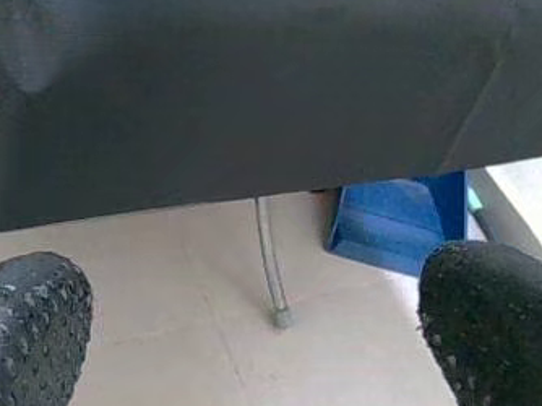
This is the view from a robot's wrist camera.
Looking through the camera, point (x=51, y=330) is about 81 millimetres away.
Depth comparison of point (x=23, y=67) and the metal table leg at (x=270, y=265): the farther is the metal table leg at (x=270, y=265).
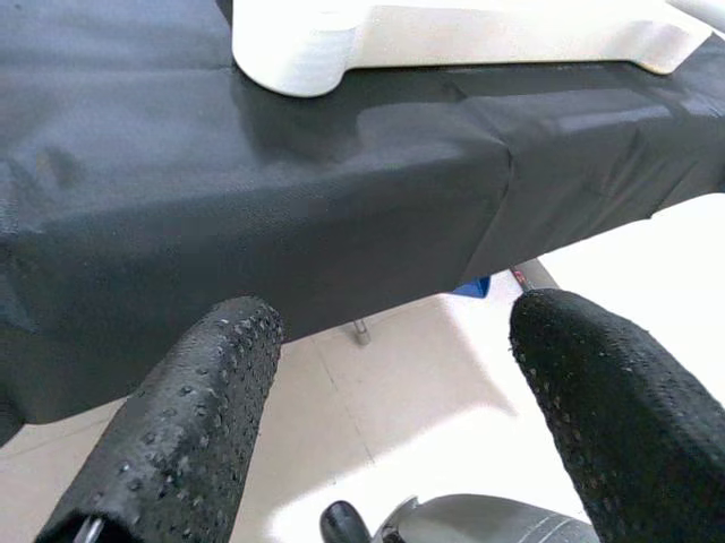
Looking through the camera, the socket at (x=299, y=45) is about 221 millimetres away.
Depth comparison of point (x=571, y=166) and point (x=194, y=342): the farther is point (x=571, y=166).
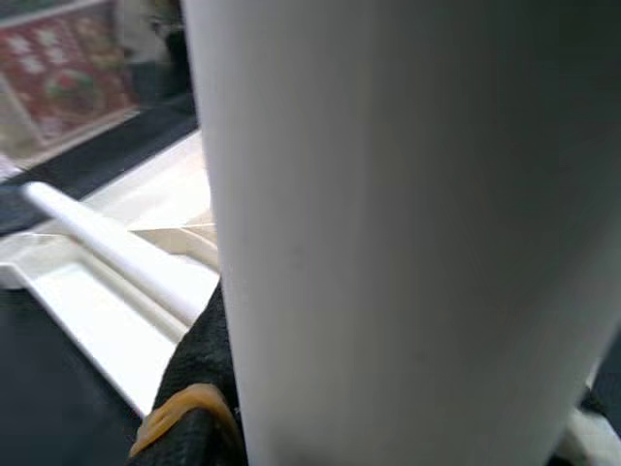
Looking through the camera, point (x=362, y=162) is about 44 millimetres away.
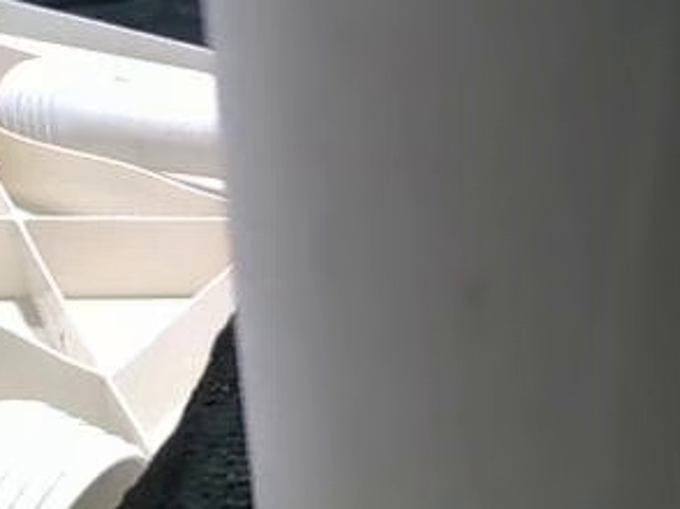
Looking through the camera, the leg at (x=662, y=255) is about 48 millimetres away.
